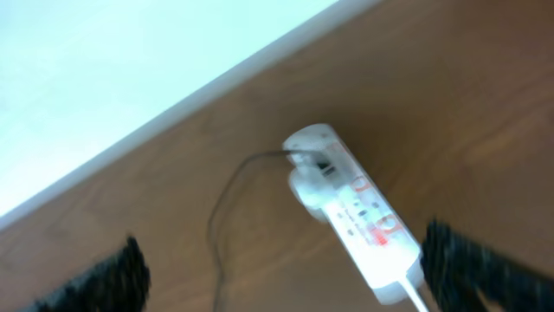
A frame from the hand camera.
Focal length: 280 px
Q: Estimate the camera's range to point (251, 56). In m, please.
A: 0.518 m
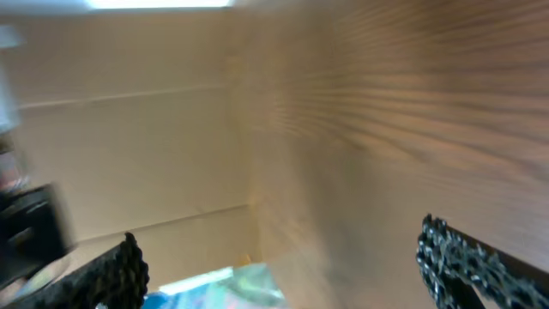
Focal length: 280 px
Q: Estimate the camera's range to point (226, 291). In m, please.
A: 0.952 m
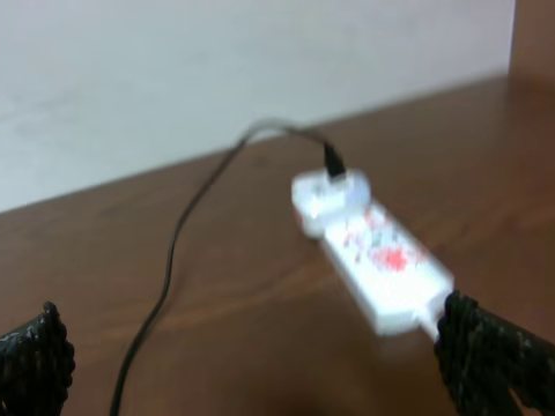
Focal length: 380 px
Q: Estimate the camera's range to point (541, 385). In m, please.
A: 0.066 m
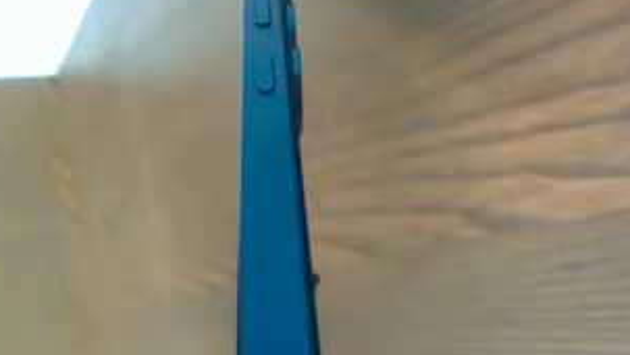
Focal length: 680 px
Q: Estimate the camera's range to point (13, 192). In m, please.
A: 0.900 m
